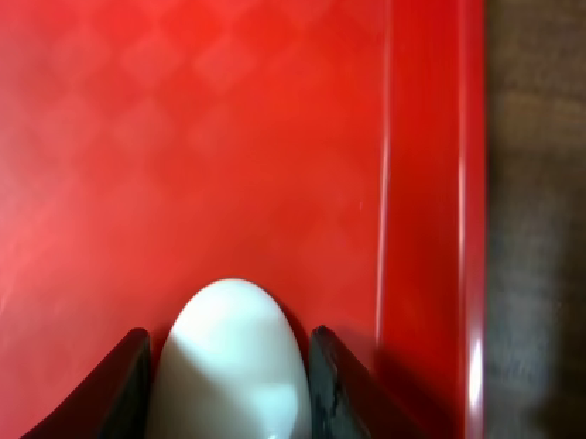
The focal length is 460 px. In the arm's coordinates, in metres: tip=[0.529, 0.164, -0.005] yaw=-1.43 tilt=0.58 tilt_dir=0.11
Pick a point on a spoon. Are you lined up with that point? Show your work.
Spoon: at (232, 353)
Where the gripper would land: (227, 351)
Error right in the picture ≈ 0.001 m
Error up in the picture ≈ 0.001 m
Picture right, in the arm's axes = (cos(yaw), sin(yaw)) = (cos(-1.43), sin(-1.43)) = (0.140, -0.990)
Picture up, in the arm's axes = (-sin(yaw), cos(yaw)) = (0.990, 0.140)
Move = error right · picture right + error up · picture up = 0.001 · (0.140, -0.990) + 0.001 · (0.990, 0.140) = (0.001, -0.001) m
Target = tip + move = (0.529, 0.164) + (0.001, -0.001) = (0.530, 0.163) m
Length of the move = √(0.001² + (-0.001)²) = 0.001 m
Lined up (within 0.02 m)? 0.001 < 0.02, so yes
